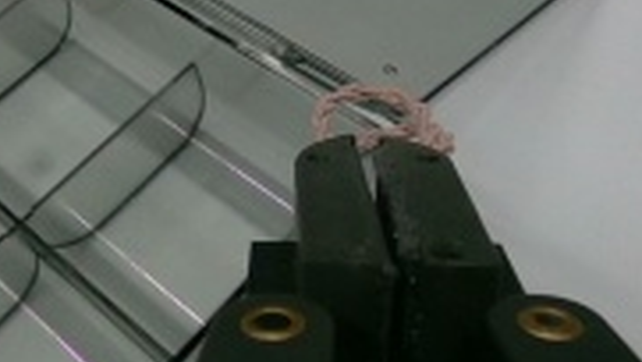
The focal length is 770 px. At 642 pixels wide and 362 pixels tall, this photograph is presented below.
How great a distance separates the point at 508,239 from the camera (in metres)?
0.196

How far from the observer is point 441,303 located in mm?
74

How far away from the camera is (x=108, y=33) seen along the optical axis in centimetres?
24.0

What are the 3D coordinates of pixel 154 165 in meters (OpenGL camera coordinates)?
(-0.046, 0.005, -0.213)

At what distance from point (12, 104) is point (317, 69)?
0.358 ft

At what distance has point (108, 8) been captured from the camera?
24.4 centimetres

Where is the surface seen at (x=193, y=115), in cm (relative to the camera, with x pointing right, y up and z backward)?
(-3.6, 1.8, -21.3)

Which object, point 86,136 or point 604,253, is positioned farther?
point 86,136

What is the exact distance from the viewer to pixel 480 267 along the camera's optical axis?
0.244 feet

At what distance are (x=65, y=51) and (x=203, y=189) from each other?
7.1 cm

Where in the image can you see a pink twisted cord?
(384, 115)

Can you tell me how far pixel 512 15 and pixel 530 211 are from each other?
0.066 m

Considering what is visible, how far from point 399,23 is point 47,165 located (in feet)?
0.366

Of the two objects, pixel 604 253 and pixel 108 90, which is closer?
pixel 604 253

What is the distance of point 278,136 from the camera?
0.217 metres

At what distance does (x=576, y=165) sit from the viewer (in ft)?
0.674

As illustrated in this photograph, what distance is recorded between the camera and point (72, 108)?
227mm

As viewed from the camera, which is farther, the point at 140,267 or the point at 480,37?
the point at 480,37
